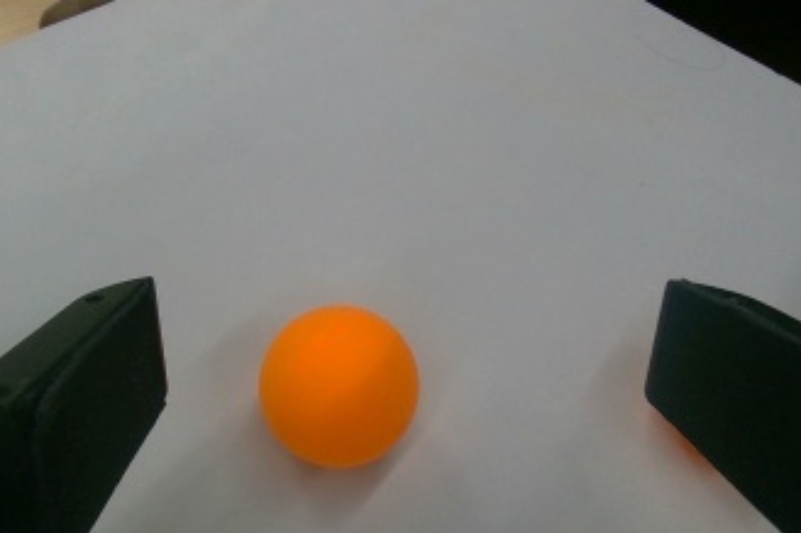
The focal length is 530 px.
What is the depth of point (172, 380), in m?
0.149
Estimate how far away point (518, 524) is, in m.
0.145
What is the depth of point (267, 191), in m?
0.189
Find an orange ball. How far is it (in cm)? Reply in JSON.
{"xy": [340, 370], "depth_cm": 12.1}
